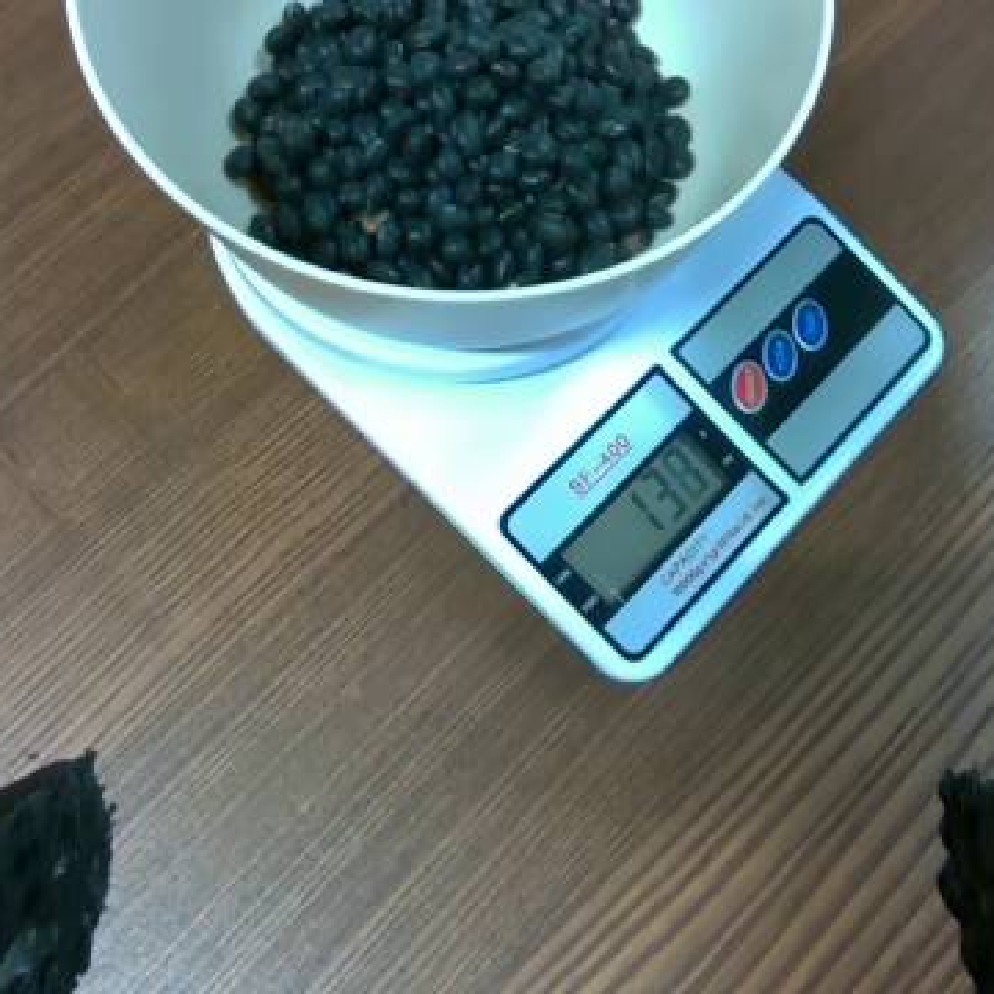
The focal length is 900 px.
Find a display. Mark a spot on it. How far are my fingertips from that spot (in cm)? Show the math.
Where the fingertips would meet: at (537, 817), depth ≈ 9.5 cm
Display: at (669, 495), depth ≈ 25.8 cm
Forward = object depth - fingertip depth = 25.8 - 9.5 = 16.3 cm
Right of the fingertips ≈ 3.6 cm
Down from the fingertips ≈ -3.5 cm
Total distance = √(forward² + right² + down²) = √(16.3² + 3.6² + (-3.5)²) = 17.1 cm
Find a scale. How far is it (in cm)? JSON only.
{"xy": [628, 451], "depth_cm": 25.8}
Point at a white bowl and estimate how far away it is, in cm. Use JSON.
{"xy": [172, 56], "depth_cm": 22.1}
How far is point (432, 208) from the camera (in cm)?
23.0
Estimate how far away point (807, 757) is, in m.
0.264
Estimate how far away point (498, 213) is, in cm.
23.4
